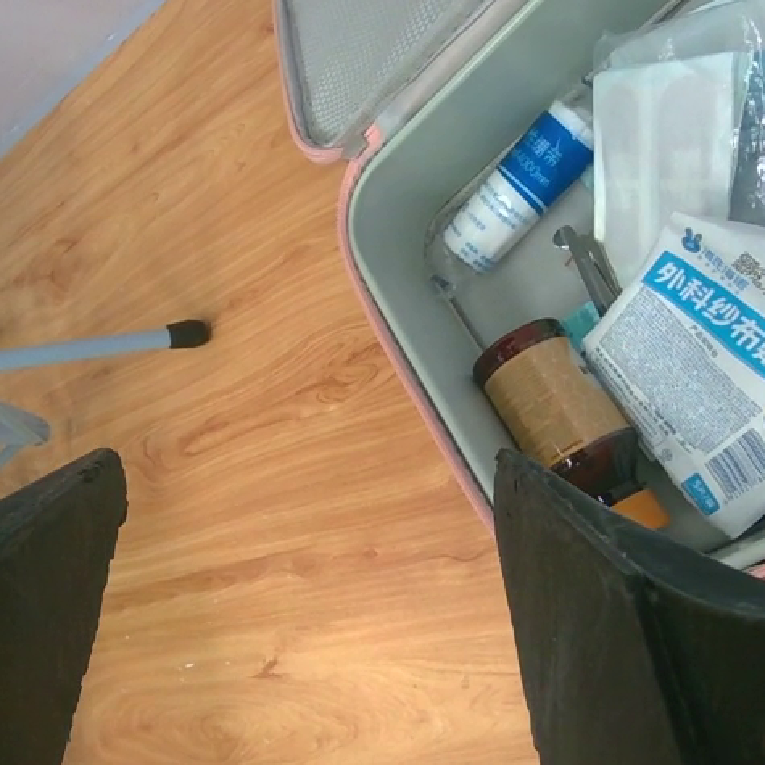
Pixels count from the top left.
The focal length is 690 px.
(1) Exercise: find the lateral displacement from the fingertips to the packet at (x=759, y=363).
a) left 15 cm
b) right 15 cm
Solution: b)
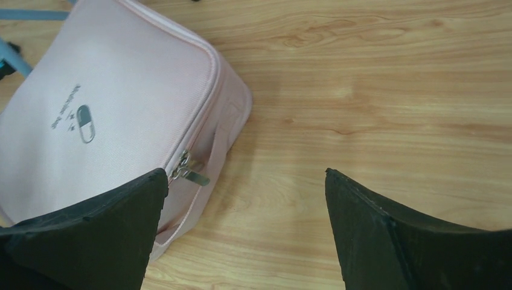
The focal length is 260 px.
(2) Exercise: find the lateral displacement from the fingertips to the zip at (x=187, y=169).
a) right 5 cm
b) left 5 cm
Solution: b)
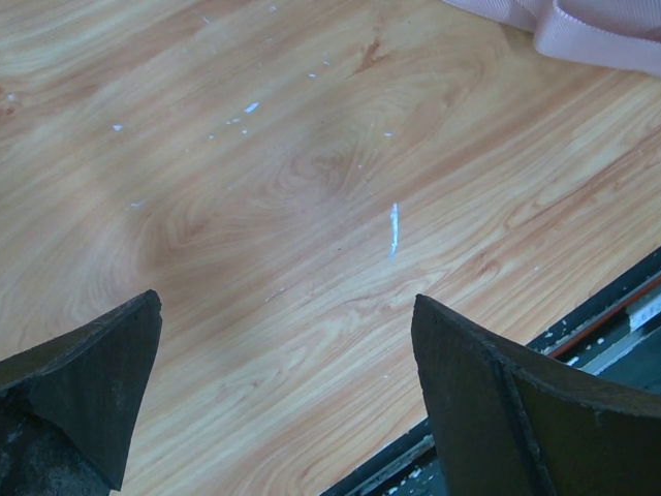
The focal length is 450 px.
(3) Exercise: find the lateral displacement from the fingertips to the pink carry strap at (x=570, y=31).
a) left 14 cm
b) right 14 cm
Solution: b)
